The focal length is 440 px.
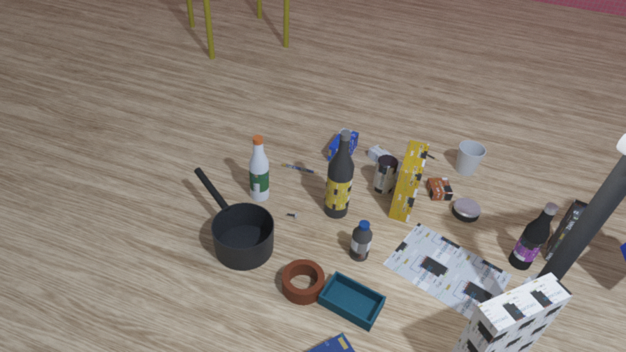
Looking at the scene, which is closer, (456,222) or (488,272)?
(488,272)

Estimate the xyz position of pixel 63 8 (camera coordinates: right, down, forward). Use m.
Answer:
(-1.376, -0.922, 2.408)

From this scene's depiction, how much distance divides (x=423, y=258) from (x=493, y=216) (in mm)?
317

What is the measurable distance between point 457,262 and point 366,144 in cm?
57.6

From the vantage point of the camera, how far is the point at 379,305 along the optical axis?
1129 mm

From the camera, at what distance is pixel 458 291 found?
1.178 m

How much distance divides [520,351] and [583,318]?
0.992 feet

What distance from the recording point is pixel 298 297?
1099 mm

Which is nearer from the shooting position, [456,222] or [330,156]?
[456,222]

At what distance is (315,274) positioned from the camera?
1158 mm

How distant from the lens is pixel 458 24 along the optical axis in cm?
256.2

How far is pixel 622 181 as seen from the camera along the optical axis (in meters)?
0.765

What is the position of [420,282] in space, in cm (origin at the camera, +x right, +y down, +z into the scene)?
(29.5, 29.1, 119.3)

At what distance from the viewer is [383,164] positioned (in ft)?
4.492

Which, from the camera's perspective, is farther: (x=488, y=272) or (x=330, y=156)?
(x=330, y=156)

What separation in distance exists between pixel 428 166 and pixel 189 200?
83.2cm

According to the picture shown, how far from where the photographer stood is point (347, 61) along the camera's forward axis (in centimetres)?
213.0
